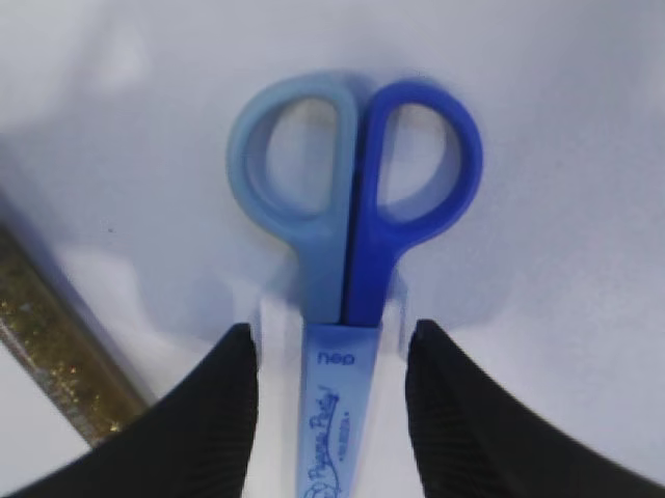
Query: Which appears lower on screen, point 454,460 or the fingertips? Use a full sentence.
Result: In the photo, point 454,460 appears lower than the fingertips.
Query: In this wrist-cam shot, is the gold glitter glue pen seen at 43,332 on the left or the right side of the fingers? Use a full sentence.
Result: Horizontally, the gold glitter glue pen seen at 43,332 is offset from the gripper to the left.
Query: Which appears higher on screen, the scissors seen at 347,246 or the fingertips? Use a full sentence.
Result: The scissors seen at 347,246 is higher in the image.
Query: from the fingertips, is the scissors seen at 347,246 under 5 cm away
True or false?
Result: True.
